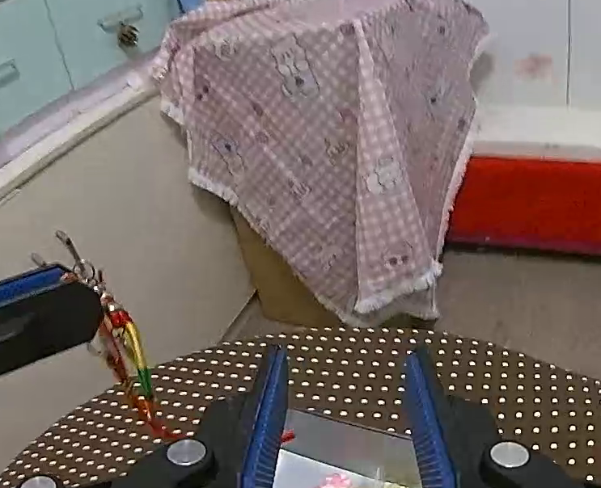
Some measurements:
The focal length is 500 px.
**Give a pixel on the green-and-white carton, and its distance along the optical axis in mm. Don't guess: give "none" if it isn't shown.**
none

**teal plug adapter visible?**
No.

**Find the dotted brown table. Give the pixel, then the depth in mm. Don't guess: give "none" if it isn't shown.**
(548, 405), 289 millimetres

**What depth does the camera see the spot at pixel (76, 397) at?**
892 millimetres.

